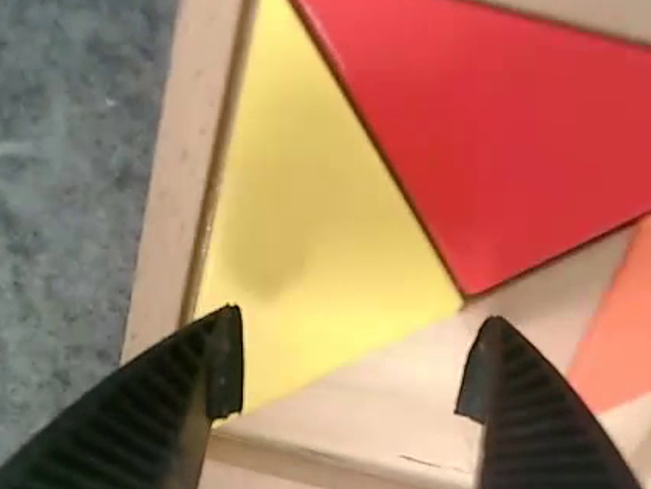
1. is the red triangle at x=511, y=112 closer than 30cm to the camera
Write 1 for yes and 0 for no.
1
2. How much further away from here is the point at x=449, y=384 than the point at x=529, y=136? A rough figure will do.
3cm.
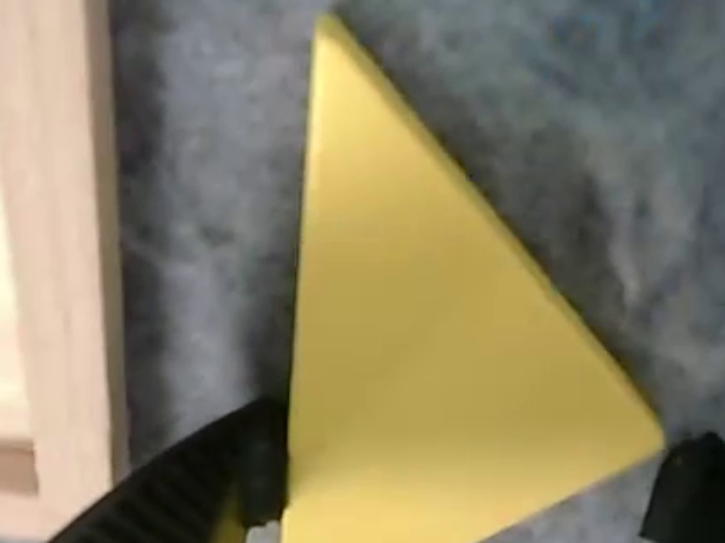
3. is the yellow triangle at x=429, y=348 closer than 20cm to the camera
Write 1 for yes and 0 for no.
1
